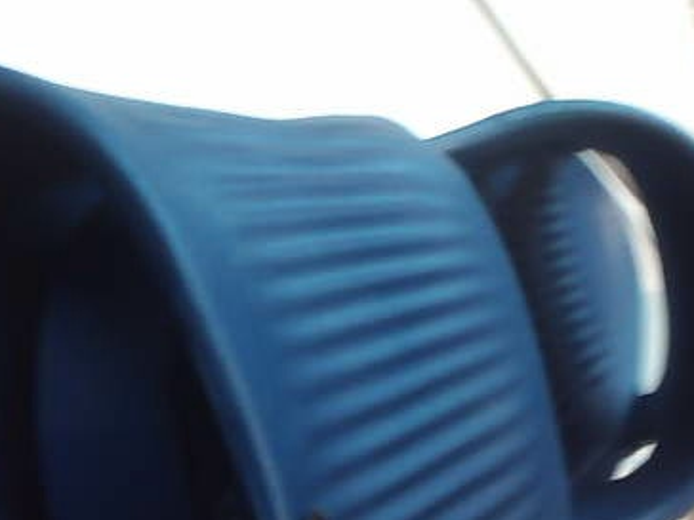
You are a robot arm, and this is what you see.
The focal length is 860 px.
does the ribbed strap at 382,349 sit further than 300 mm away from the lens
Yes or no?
No
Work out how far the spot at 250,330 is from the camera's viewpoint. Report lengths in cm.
11.0 cm
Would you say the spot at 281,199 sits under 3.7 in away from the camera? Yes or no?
No
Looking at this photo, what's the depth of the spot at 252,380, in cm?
10.6 cm
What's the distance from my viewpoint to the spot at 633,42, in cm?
64.5 cm
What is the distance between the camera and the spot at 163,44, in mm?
276 mm
